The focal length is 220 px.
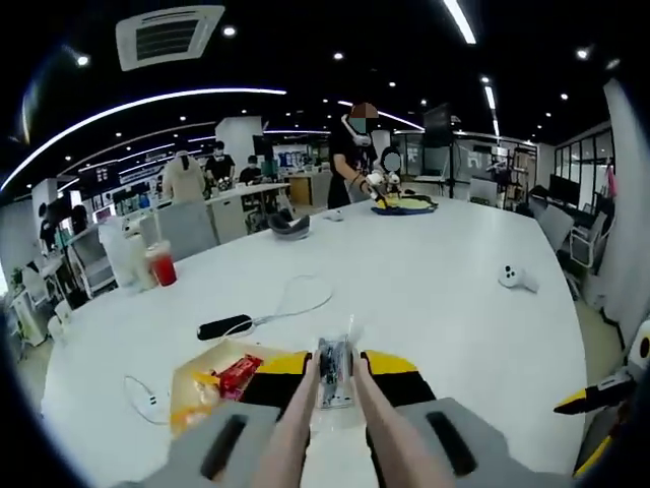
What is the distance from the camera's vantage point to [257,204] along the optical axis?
12.712ft

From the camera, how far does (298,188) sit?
4677 mm

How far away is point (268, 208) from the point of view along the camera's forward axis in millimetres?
3935

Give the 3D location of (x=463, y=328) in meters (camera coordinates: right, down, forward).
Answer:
(0.246, 0.143, 0.327)

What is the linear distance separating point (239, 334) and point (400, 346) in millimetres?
287

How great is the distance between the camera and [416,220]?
964mm

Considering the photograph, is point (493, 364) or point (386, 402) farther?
point (493, 364)

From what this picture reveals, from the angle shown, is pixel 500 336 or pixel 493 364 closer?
pixel 493 364

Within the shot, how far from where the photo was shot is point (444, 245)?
26.49 inches

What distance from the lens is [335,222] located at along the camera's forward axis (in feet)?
3.21

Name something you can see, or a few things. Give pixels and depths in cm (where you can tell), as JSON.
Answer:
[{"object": "white controller", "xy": [513, 277], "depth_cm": 39.9}, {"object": "white cable", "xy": [305, 297]}, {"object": "white table", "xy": [427, 305], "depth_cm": 40.6}, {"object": "red drink cup", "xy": [160, 266], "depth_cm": 49.3}, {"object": "small clear packet", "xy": [332, 362]}, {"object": "yellow snack container", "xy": [203, 388], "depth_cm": 20.2}]

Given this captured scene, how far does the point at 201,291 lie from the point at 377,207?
0.94 metres

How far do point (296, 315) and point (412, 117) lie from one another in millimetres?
6513

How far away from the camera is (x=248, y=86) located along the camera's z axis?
2.70 m

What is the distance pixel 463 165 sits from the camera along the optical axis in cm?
477.5

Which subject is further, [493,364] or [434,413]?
[493,364]

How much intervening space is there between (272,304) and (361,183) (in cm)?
99.9

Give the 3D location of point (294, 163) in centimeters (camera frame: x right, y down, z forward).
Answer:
(-103.3, -242.9, 547.4)
